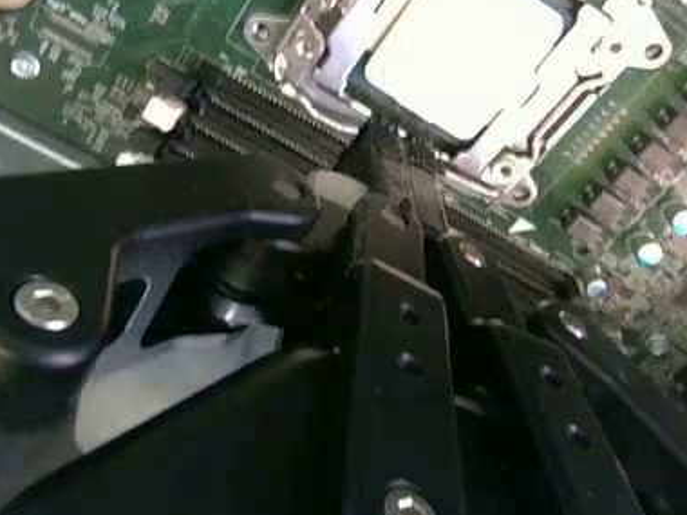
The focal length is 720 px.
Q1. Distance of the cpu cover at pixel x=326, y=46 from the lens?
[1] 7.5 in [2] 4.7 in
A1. 1

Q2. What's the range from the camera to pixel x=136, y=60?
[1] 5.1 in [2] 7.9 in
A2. 2

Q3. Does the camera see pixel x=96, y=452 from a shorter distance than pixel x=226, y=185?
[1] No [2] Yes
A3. 2

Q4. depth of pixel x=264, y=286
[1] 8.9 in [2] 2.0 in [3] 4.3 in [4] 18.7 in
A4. 3

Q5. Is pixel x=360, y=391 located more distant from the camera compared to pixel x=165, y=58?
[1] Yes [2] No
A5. 2

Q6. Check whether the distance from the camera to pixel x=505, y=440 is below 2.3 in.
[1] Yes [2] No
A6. 2

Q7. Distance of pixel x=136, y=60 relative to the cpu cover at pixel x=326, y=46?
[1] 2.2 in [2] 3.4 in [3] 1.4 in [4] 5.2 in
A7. 1

